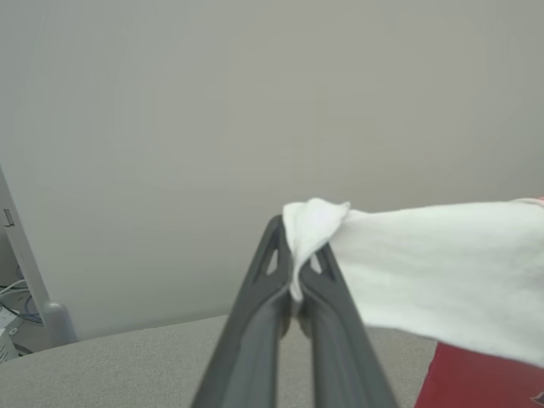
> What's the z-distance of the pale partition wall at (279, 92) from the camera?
0.599 metres
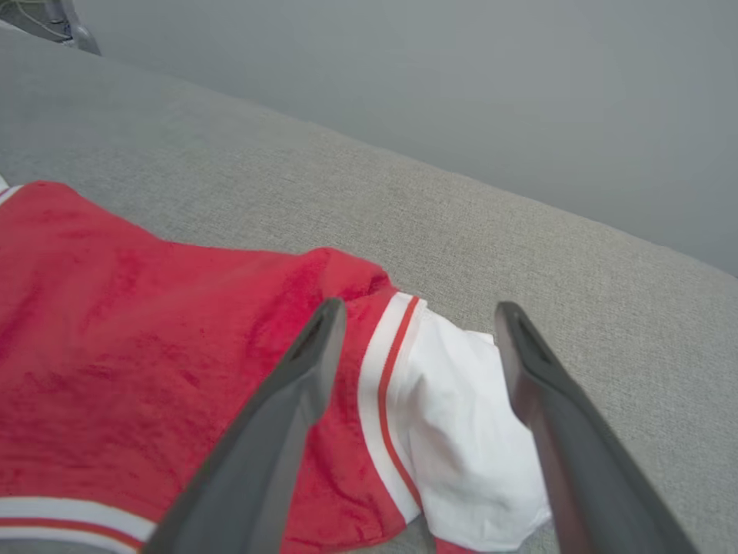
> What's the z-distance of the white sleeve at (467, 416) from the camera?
0.152 metres
